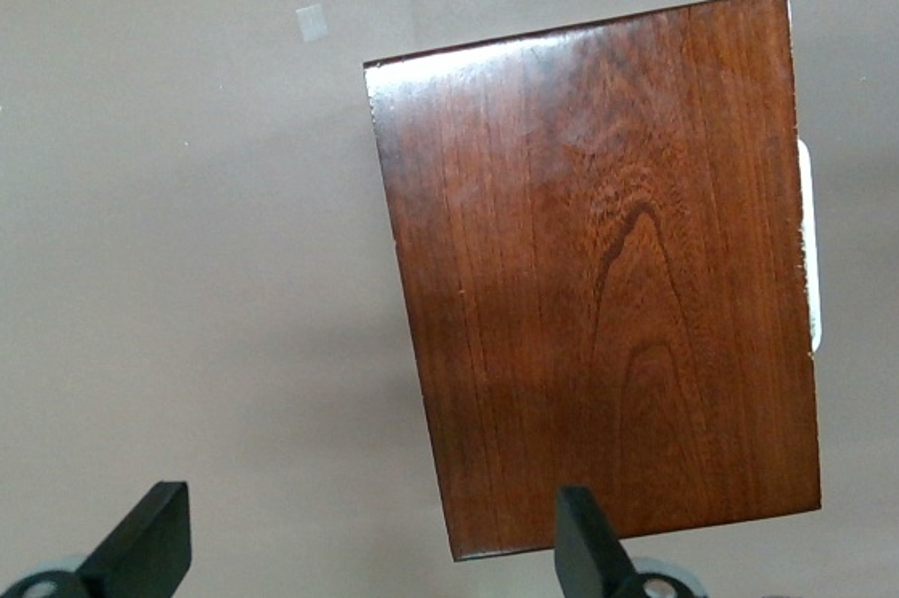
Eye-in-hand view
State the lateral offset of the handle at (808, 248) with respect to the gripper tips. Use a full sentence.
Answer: The side-to-side move that centers the gripper on the handle at (808, 248) is 25.9cm right.
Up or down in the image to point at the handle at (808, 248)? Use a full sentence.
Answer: For the fingers to point right at the handle at (808, 248), the wrist-cam view says move up.
